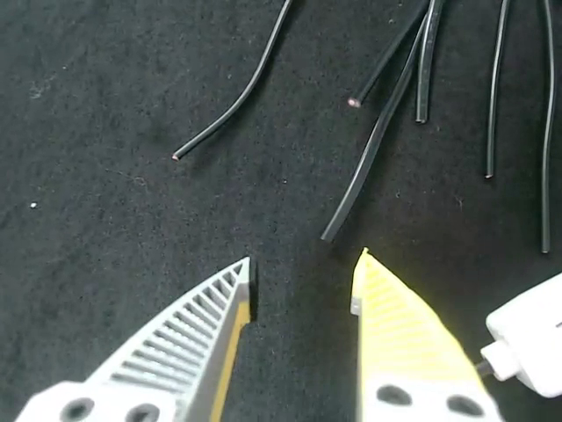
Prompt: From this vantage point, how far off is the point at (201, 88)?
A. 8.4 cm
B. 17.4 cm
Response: B

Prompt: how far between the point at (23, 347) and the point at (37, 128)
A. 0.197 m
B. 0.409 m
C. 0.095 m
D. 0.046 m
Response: C

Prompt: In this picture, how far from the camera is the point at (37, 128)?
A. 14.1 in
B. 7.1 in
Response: B

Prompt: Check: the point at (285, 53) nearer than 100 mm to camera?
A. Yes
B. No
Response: B

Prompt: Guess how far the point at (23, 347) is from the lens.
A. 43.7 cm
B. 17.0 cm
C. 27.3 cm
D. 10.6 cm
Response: B

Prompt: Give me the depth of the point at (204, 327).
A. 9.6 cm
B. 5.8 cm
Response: A

